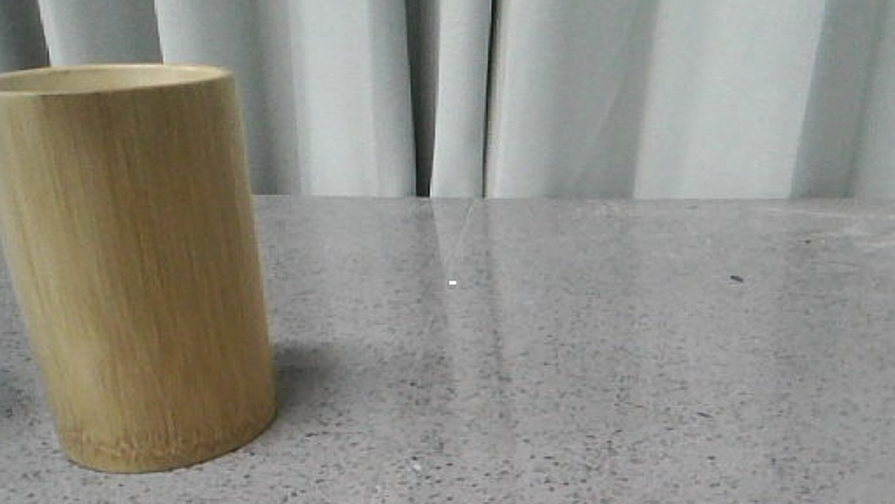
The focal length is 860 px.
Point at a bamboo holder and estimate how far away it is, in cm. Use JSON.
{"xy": [125, 264], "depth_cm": 27.0}
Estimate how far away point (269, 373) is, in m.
0.335
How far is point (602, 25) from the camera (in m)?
0.634
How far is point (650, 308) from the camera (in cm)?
45.3
